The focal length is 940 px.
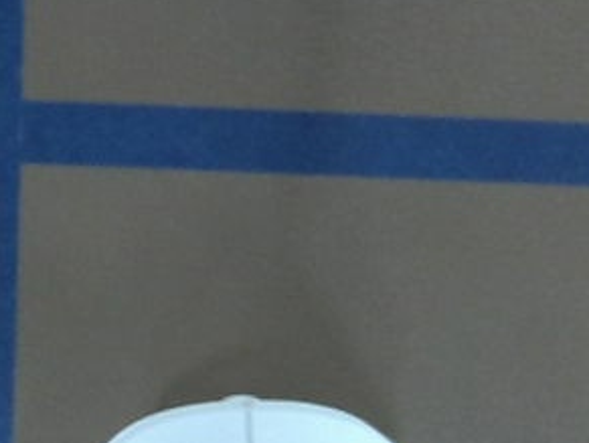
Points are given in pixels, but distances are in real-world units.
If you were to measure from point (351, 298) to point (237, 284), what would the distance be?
1.9 cm

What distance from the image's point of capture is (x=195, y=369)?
152 millimetres

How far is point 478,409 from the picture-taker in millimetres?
158

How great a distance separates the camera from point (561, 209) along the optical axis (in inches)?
6.20

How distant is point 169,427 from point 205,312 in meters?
0.02

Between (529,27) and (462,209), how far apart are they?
0.100 ft

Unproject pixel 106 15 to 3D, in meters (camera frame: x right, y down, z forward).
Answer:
(-0.029, -0.032, 0.146)

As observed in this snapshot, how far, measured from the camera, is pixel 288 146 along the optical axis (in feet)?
0.49

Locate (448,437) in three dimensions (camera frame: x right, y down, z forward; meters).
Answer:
(0.025, 0.036, 0.158)

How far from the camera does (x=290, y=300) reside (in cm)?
15.3

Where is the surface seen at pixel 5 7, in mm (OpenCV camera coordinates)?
(-45, -33, 143)

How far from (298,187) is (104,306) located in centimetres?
3.7

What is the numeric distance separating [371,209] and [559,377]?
4.2 centimetres

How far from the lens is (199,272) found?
151mm

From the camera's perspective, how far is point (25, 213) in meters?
0.15

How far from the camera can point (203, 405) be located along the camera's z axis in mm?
144

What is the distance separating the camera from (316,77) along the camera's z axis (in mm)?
151

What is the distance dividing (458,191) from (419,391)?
33 mm
